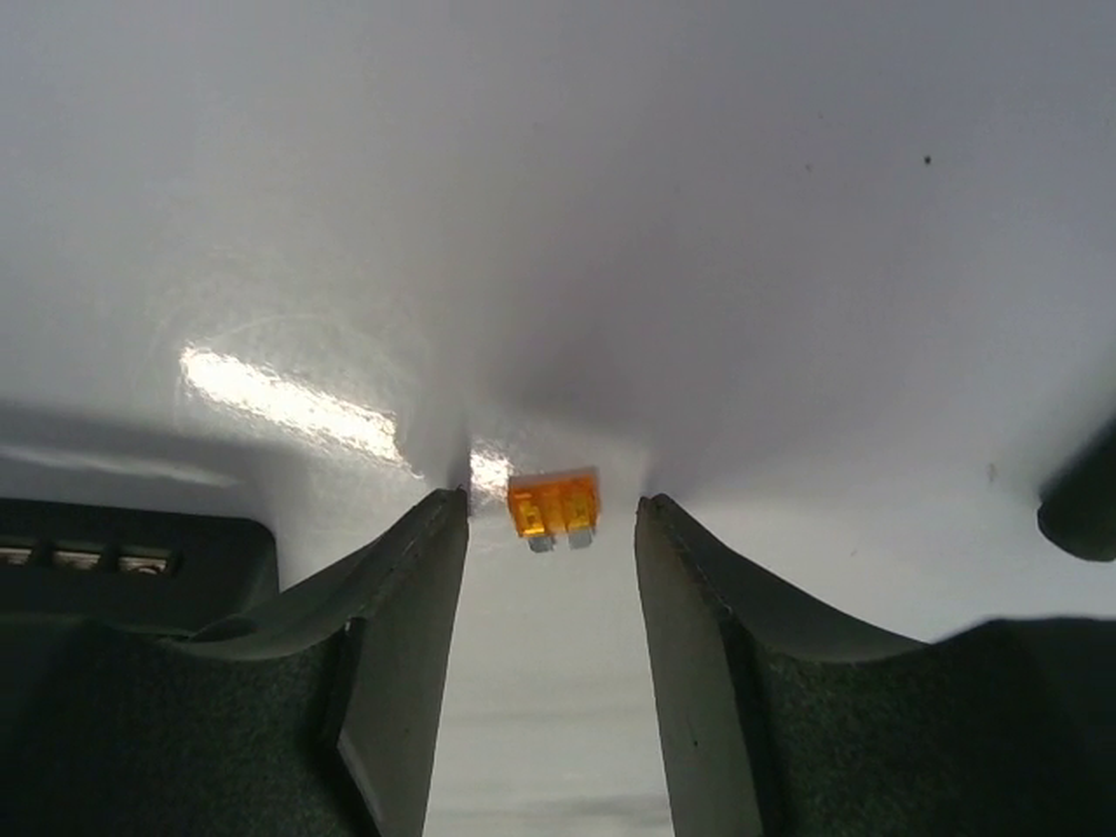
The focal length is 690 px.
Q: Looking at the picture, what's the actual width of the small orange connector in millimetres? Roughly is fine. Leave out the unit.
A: 19
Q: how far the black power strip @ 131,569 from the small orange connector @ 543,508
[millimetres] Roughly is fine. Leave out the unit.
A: 83
